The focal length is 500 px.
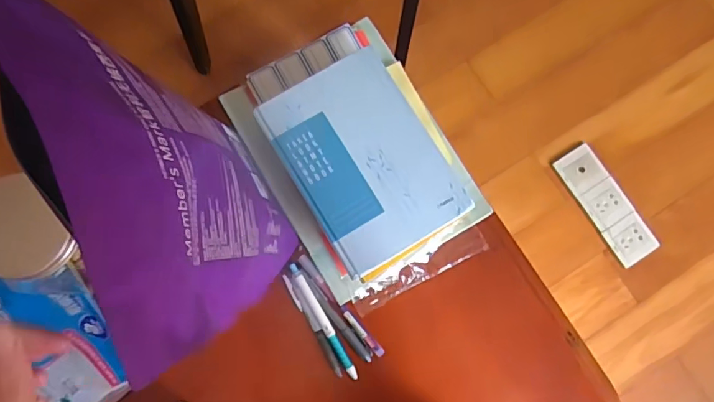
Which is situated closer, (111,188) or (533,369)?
(111,188)

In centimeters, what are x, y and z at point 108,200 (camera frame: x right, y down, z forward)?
(-13.0, 0.0, 26.1)

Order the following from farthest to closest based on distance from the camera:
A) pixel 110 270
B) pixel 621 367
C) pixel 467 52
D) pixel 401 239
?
pixel 467 52 → pixel 621 367 → pixel 401 239 → pixel 110 270

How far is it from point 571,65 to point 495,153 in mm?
333

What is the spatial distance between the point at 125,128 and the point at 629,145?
121.9cm

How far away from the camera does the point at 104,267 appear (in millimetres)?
239

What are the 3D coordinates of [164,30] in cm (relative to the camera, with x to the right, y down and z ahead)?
(-51.9, -45.9, 134.2)

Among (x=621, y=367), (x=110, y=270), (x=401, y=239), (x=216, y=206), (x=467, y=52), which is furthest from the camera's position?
(x=467, y=52)

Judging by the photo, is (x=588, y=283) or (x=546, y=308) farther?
(x=588, y=283)

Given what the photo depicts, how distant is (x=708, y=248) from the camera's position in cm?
116.0

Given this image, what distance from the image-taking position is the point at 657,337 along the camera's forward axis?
109.1 centimetres

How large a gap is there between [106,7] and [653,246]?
142.2cm

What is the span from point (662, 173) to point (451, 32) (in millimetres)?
607

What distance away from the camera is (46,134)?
9.25 inches

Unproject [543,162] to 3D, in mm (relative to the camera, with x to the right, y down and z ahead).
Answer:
(419, -87, 1116)

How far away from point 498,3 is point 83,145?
3.741 feet

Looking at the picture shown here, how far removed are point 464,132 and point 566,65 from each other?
346mm

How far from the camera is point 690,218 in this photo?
3.843ft

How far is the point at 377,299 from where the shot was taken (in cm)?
57.4

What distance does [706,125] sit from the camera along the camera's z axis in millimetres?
1168

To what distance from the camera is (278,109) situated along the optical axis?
55.0 cm

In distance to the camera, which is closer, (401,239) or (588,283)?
(401,239)

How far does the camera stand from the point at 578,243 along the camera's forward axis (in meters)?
1.087
